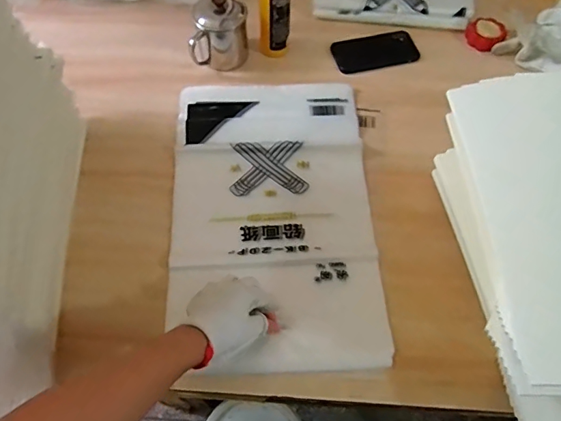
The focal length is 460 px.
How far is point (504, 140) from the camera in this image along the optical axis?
0.564 meters

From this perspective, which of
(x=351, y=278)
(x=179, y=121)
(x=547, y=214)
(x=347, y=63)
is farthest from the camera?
(x=347, y=63)

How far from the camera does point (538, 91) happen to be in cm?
55.5

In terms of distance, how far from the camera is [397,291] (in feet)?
2.014

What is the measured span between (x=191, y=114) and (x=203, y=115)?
0.020m

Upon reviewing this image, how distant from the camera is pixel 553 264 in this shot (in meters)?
0.492

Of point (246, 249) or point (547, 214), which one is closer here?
point (547, 214)

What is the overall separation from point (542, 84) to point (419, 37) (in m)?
0.321

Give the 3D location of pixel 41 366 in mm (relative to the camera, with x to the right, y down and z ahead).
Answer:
(-262, 172, 496)

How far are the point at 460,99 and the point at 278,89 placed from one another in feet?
1.014

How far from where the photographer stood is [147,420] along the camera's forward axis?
1.171 meters

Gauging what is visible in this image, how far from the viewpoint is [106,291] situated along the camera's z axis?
0.602 metres

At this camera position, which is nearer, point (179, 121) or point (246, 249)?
point (246, 249)

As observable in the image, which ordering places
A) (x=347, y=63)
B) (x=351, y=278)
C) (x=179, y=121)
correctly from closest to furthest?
(x=351, y=278) < (x=179, y=121) < (x=347, y=63)

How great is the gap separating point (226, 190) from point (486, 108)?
14.34 inches

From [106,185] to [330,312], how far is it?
374mm

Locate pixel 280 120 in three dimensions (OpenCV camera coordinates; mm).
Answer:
(0, -144, 739)

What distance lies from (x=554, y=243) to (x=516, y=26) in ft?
1.567

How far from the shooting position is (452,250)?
0.629 m

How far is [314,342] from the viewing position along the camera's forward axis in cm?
56.8

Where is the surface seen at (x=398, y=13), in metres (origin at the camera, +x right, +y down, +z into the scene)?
(0.212, -0.356, 0.840)

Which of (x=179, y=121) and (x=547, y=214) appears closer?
(x=547, y=214)

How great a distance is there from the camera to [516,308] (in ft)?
1.477
